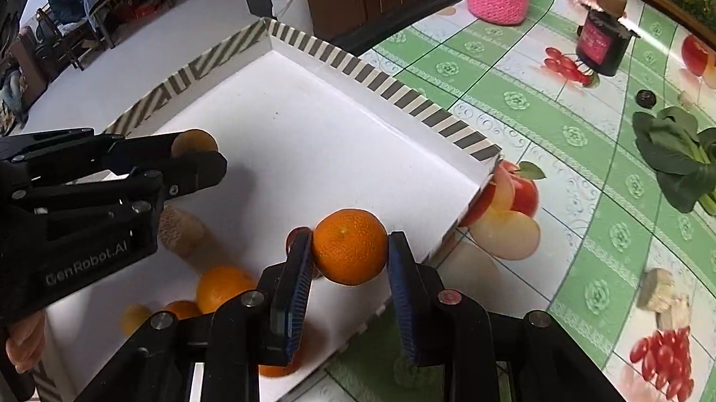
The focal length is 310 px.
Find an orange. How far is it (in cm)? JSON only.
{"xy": [349, 241], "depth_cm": 10.8}
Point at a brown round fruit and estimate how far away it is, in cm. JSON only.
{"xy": [190, 140], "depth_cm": 15.2}
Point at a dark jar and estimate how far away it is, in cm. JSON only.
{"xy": [590, 50], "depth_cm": 23.5}
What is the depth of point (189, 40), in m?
2.086
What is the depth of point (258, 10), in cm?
206.2
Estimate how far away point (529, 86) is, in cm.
23.5
